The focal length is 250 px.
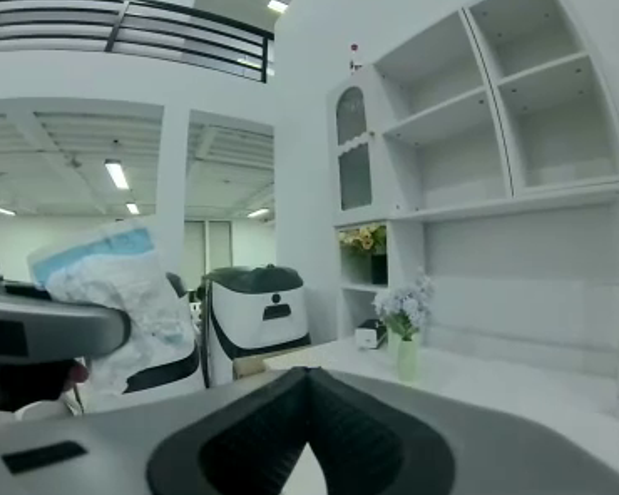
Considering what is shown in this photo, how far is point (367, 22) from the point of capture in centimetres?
111.6

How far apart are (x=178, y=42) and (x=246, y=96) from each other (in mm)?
936

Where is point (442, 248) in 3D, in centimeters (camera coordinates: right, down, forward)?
(52.8, 0.4, 93.4)

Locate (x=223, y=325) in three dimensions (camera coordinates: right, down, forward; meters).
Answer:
(-0.461, 0.419, 1.281)

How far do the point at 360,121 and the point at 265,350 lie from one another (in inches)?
46.35

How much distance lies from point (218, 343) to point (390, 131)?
131.1 cm

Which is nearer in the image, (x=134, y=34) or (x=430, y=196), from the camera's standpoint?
(x=430, y=196)

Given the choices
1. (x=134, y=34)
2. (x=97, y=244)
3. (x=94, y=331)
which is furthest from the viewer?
(x=134, y=34)

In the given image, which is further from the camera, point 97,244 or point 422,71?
point 422,71

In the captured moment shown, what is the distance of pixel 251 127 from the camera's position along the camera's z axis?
2233 mm

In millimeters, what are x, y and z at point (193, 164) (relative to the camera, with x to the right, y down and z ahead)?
(-1594, -1134, 3174)

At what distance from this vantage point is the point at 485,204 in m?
0.580

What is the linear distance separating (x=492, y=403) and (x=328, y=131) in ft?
3.869

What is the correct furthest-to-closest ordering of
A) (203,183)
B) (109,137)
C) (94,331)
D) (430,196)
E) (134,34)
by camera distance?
(203,183) → (109,137) → (134,34) → (430,196) → (94,331)

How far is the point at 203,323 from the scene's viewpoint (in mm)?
1471

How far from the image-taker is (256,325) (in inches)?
49.82

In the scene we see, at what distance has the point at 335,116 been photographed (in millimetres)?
1062

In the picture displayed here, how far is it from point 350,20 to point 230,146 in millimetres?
2128

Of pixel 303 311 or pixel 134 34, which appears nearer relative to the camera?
pixel 303 311

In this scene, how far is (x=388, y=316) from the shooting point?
702 millimetres

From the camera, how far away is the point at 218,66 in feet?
6.883

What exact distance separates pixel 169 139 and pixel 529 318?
2371mm

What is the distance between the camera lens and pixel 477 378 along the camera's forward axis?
24.79 inches
